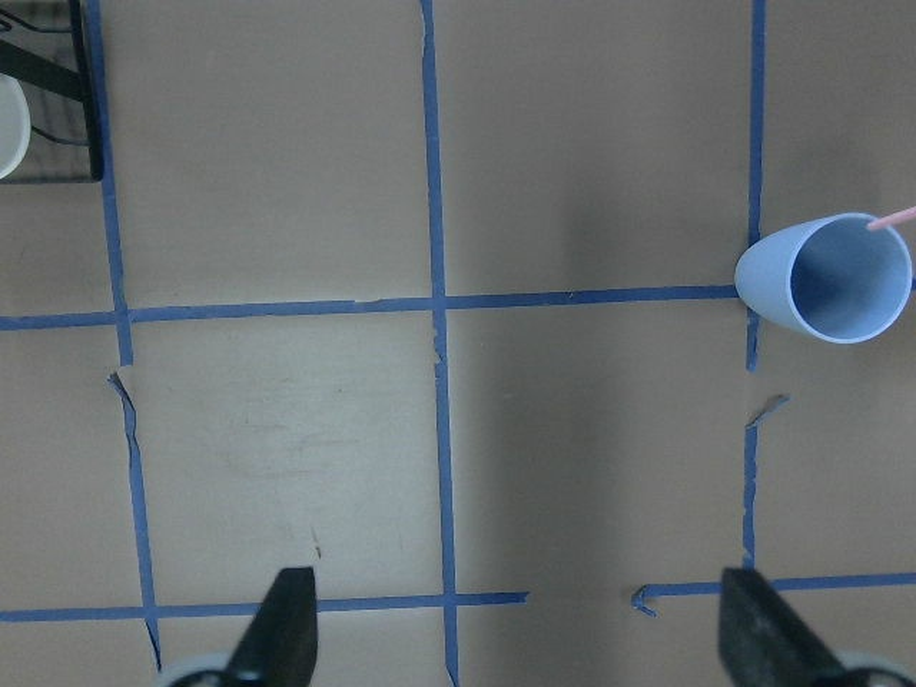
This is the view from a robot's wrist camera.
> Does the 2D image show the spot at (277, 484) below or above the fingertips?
Above.
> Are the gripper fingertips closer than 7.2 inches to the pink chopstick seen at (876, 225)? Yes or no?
No.
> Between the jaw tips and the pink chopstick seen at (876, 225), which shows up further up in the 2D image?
The pink chopstick seen at (876, 225).
